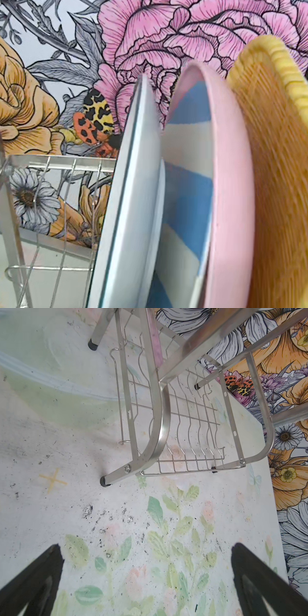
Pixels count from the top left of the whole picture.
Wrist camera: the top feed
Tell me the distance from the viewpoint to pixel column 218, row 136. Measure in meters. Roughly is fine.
0.17 meters.
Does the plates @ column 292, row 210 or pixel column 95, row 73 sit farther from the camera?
Pixel column 95, row 73.
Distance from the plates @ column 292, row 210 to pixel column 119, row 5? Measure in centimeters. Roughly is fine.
40 centimeters.
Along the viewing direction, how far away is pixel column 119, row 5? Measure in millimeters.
501 millimeters.
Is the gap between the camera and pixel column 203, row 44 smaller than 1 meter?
Yes.
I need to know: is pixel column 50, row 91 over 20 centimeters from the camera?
Yes.
